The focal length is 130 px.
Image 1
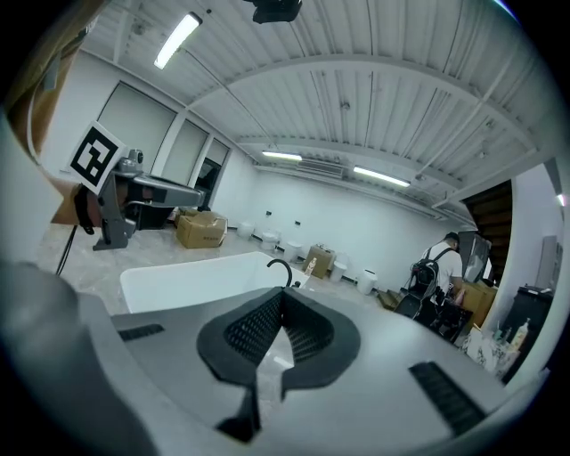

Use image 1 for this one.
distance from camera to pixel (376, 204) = 3.29 m
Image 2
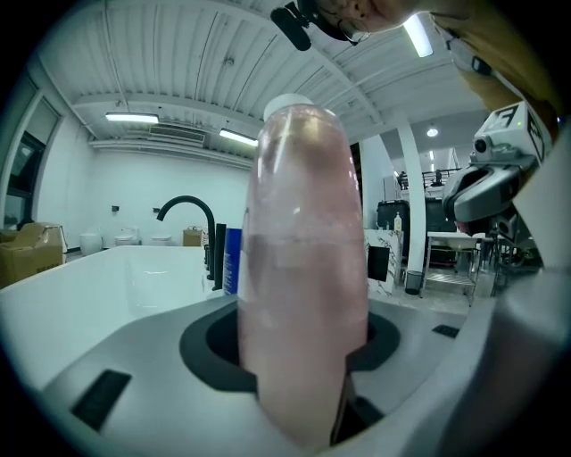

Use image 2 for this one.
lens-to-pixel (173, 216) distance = 2.59 m
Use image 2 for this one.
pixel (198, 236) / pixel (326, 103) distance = 3.34 m
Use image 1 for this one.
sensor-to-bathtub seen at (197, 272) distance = 0.91 m
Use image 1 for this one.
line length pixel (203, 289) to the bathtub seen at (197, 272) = 0.18 m
